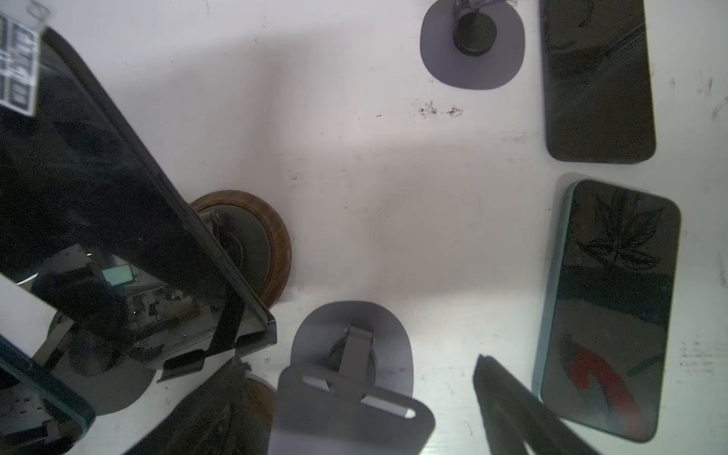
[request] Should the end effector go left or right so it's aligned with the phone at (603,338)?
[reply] Right
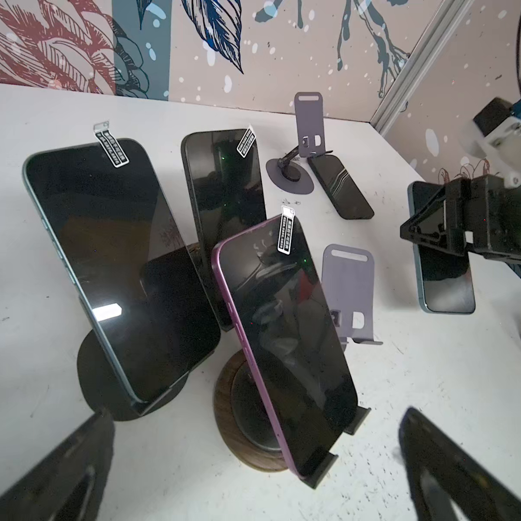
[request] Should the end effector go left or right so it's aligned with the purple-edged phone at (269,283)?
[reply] Right
